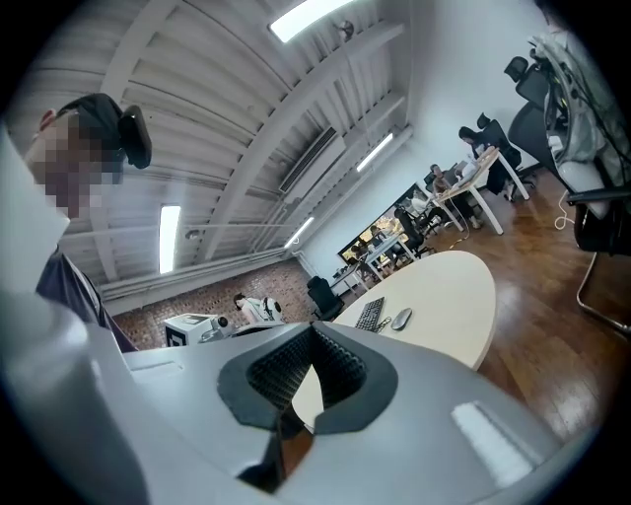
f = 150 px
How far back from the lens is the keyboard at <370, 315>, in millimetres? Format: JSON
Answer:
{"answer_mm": 685}
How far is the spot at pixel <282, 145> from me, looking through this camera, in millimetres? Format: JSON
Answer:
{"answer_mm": 2077}
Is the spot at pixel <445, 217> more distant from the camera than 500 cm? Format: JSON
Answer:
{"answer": false}
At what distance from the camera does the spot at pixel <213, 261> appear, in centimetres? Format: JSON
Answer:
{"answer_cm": 269.8}
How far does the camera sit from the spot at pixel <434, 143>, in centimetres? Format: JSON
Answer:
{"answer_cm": 272.3}
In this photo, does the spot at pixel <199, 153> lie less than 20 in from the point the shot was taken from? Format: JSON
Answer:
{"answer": false}
